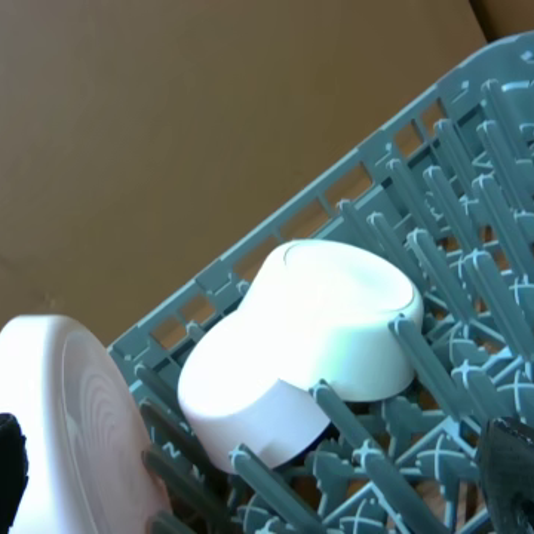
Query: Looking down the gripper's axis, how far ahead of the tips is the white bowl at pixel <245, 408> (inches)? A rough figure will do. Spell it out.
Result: six inches
